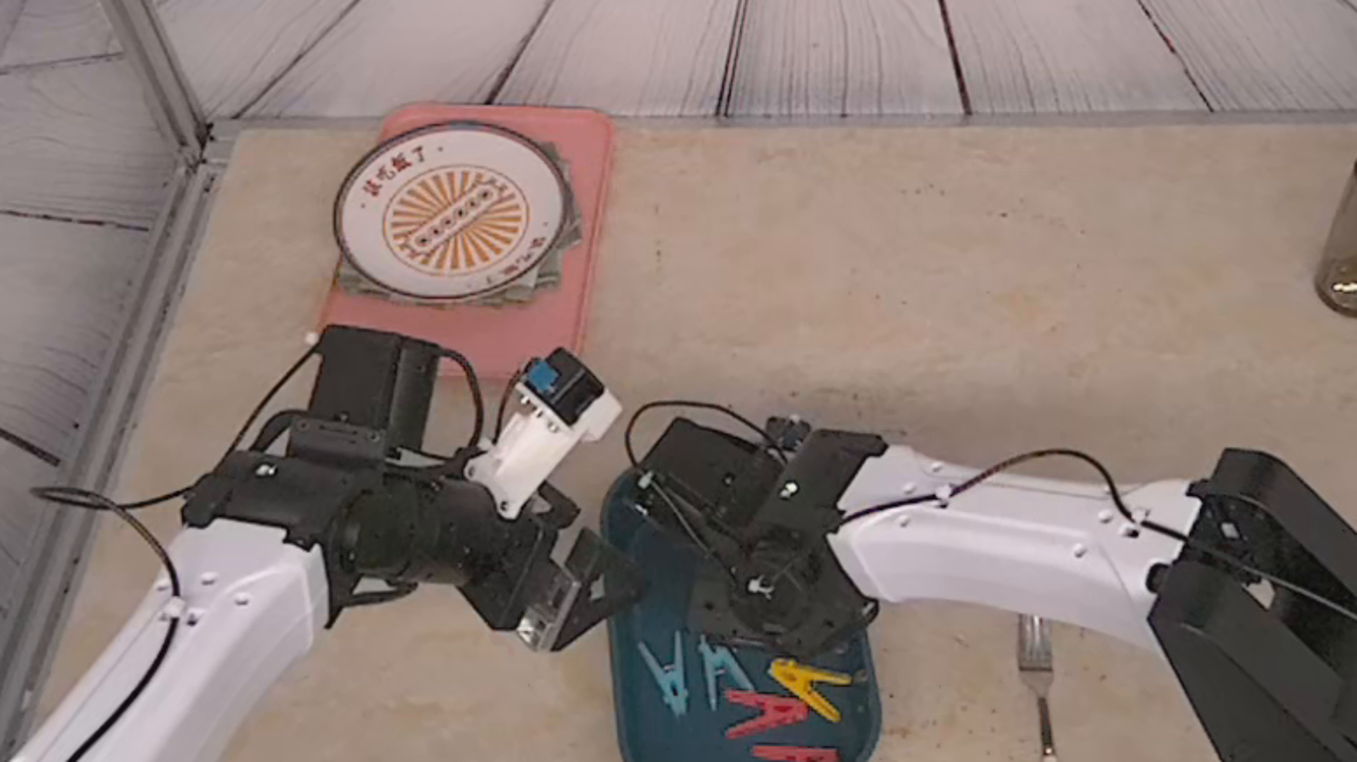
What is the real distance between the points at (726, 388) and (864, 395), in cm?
11.0
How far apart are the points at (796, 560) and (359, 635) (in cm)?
41.5
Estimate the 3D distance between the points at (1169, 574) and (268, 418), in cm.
43.3
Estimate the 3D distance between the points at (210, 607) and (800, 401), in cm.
57.7
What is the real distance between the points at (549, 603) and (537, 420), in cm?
10.0
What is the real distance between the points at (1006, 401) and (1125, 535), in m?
0.496
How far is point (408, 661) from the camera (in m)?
0.909
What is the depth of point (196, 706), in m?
0.495
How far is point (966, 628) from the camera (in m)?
0.920
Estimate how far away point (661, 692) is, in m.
0.882
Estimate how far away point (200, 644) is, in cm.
51.8
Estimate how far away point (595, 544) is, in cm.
72.1
